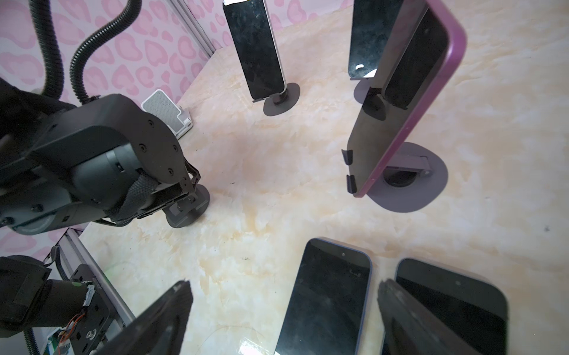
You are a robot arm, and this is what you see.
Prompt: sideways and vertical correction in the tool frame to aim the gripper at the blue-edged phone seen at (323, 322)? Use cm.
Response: The in-plane displacement from the gripper axis to the blue-edged phone seen at (323, 322) amounts to 4.0 centimetres to the right and 11.2 centimetres down.

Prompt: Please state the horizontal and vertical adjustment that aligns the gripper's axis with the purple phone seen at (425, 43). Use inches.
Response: The alignment correction needed for the purple phone seen at (425, 43) in the gripper's frame is 3.1 inches to the right and 3.9 inches up.

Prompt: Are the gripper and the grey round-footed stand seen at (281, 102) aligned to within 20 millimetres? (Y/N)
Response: N

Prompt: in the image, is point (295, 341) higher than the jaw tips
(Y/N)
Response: N.

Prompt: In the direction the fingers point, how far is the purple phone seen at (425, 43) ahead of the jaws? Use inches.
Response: 2.5 inches ahead.

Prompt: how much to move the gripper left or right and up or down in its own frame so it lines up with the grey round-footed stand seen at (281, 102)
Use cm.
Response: Move the gripper 0.2 centimetres to the right and 3.4 centimetres up.

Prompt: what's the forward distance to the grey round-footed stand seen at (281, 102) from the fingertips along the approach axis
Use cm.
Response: Approximately 35.9 centimetres.

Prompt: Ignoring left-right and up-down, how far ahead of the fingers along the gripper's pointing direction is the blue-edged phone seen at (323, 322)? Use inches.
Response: Roughly 1.9 inches ahead of the tips.

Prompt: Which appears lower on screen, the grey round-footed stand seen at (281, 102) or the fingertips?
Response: In the image, the fingertips appear lower than the grey round-footed stand seen at (281, 102).

